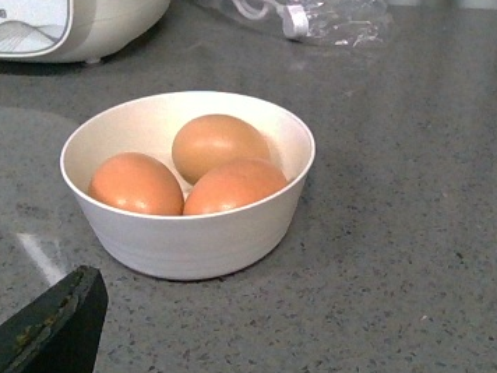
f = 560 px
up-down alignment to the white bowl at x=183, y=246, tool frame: Down: 7.5cm
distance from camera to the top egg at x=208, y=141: 28.2cm
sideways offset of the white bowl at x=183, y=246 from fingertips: Left: 4.6cm
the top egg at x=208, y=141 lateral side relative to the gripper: Left
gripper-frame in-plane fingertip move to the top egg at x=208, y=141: Left: 4.3cm, down: 6.4cm
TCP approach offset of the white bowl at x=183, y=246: 10.3cm
